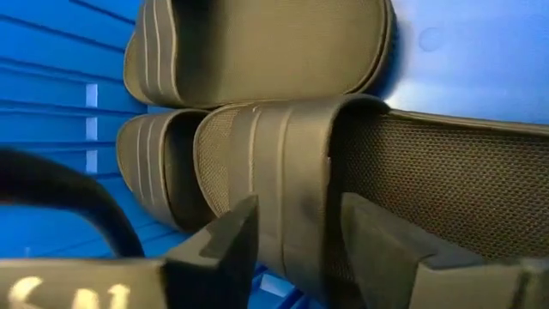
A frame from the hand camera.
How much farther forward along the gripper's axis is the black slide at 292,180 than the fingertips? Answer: 1.0 centimeters.
